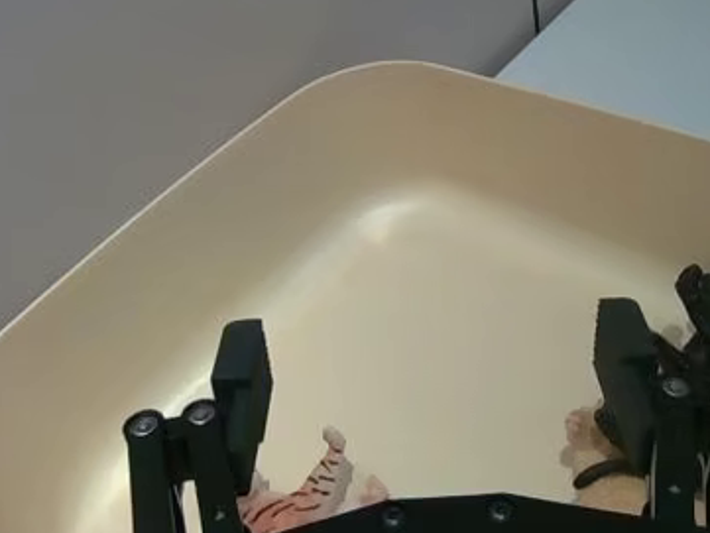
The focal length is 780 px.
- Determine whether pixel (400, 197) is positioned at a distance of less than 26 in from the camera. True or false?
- true
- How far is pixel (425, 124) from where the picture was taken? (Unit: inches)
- 14.4 in
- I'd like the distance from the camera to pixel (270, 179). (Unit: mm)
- 350 mm
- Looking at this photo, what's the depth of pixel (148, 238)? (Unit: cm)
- 31.3 cm
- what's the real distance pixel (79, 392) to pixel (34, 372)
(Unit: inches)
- 0.9 in
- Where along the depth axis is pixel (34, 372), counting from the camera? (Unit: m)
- 0.289 m
